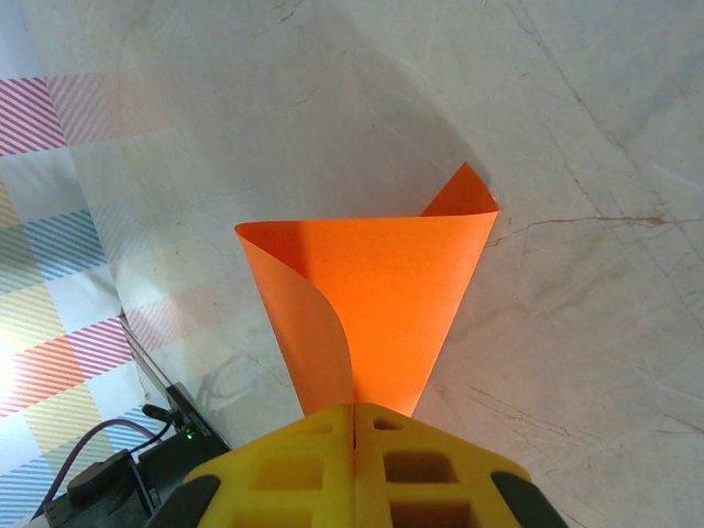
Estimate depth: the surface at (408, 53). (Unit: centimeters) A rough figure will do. 11 centimeters
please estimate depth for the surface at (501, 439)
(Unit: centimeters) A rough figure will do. 14 centimeters
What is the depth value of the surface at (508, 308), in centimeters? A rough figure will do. 12 centimeters
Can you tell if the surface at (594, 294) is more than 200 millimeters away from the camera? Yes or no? no
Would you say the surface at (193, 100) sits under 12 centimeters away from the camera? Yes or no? no
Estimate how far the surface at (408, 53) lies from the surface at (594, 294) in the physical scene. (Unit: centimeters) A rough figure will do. 8 centimeters
